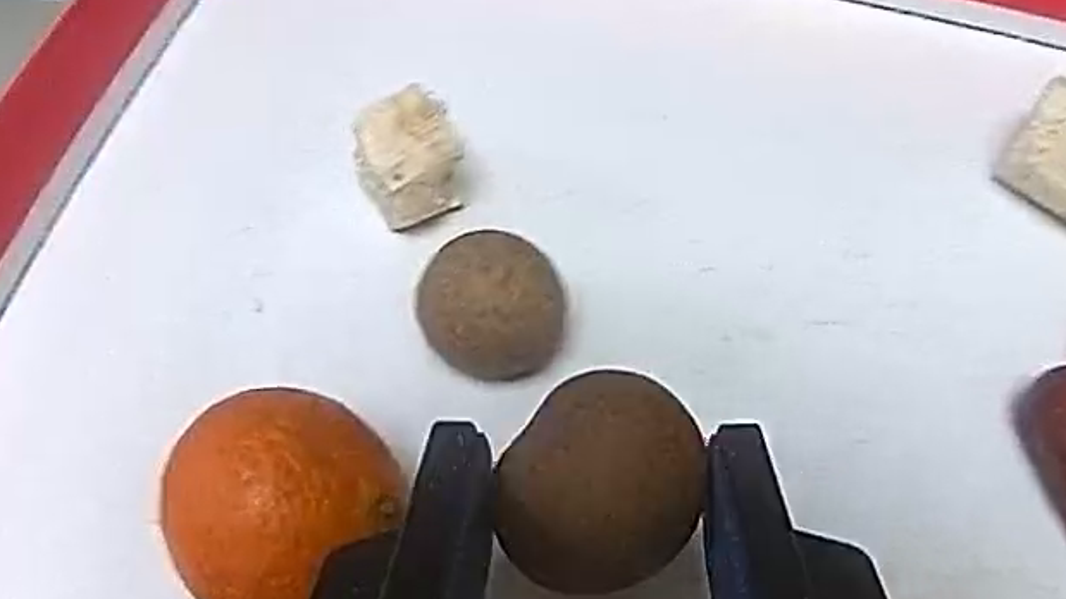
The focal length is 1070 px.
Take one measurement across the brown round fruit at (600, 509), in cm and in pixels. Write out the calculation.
Real size ≈ 2.7 cm
Endpoints: (600, 370), (600, 596)
Size in pixels = 596 − 370 = 226 px
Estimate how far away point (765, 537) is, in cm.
9.7
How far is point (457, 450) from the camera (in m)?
0.113
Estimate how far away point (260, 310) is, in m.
0.173
